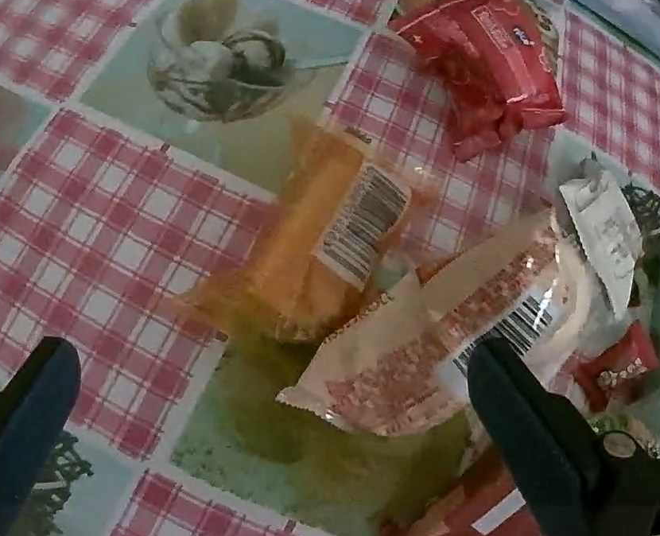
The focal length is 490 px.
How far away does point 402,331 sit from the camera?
0.153 metres

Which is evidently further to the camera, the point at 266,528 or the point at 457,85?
the point at 457,85

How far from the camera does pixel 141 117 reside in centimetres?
21.4

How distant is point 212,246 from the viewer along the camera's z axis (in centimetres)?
20.3

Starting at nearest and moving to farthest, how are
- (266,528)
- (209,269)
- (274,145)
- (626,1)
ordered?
(266,528) < (209,269) < (274,145) < (626,1)

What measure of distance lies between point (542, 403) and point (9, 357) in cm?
19.4

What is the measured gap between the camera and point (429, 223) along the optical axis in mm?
227

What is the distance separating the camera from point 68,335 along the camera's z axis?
0.180 meters

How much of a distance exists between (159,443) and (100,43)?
204mm

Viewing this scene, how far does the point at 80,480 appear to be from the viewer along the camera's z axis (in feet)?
0.539

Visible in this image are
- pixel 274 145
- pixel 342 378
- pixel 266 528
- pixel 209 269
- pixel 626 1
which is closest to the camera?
pixel 342 378

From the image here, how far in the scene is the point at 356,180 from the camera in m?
0.177

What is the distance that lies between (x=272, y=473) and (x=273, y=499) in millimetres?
11

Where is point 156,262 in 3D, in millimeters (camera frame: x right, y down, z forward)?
(-73, -2, 197)

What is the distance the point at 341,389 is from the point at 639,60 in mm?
351

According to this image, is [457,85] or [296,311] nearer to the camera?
[296,311]

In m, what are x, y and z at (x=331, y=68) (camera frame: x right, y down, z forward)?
(0.003, -0.104, 0.242)

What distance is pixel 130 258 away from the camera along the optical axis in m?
0.194

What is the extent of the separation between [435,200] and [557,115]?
0.086 meters

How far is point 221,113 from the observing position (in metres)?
0.222

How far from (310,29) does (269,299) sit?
0.544 feet

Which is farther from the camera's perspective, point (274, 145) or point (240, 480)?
point (274, 145)

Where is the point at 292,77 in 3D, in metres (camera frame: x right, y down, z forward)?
(-0.018, -0.097, 0.236)
